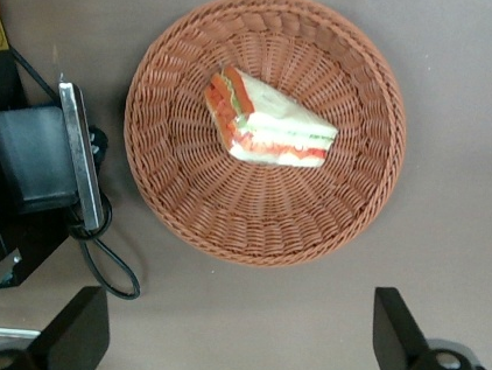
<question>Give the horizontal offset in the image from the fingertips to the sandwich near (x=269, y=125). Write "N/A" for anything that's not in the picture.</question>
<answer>Just about 0.006 metres to the right.</answer>
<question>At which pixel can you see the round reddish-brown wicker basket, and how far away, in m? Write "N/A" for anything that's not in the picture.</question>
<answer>(x=182, y=213), 0.519 metres</answer>
